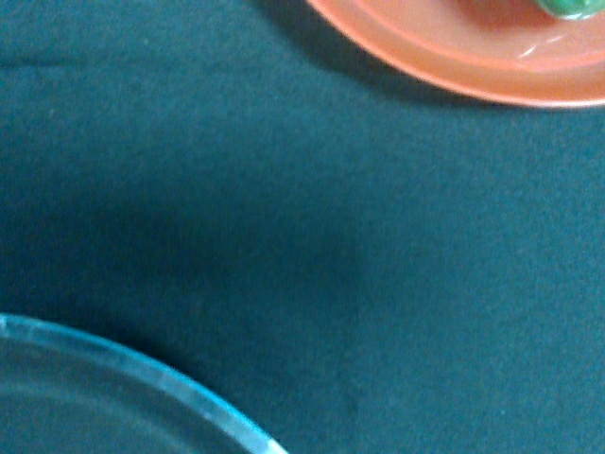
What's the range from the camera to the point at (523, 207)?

I'd estimate 0.174 meters.

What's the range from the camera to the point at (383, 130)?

I'd estimate 0.174 meters.

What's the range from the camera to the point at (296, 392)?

I'd estimate 0.175 meters.

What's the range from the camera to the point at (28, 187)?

I'd estimate 0.175 meters.

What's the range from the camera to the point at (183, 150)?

I'd estimate 0.175 meters.

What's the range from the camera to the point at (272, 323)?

I'd estimate 0.175 meters.

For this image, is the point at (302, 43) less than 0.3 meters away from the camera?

Yes.

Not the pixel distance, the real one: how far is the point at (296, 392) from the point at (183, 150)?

Looks like 0.081 meters.

